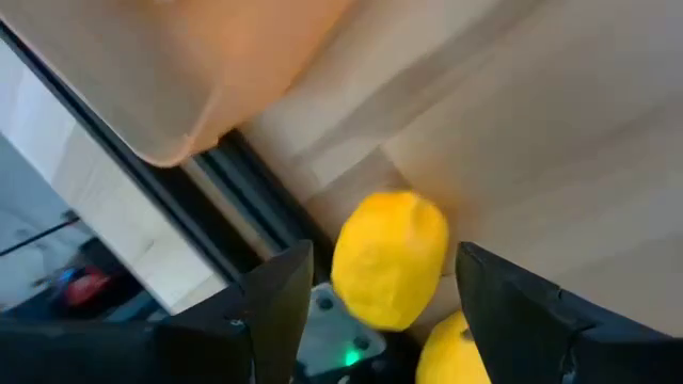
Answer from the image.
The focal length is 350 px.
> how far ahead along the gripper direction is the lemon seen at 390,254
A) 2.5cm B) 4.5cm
A) 2.5cm
